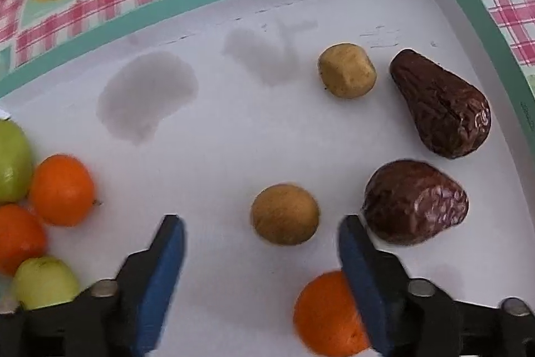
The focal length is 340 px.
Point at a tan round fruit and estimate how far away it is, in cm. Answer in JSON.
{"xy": [347, 71], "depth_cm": 14.0}
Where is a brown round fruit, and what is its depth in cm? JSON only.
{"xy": [286, 213], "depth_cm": 12.6}
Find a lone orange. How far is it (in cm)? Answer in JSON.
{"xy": [330, 316], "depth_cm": 10.5}
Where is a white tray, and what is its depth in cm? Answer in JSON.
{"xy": [205, 154], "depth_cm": 16.0}
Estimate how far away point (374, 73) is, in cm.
14.3
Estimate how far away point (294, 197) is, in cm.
12.7
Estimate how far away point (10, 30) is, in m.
0.210
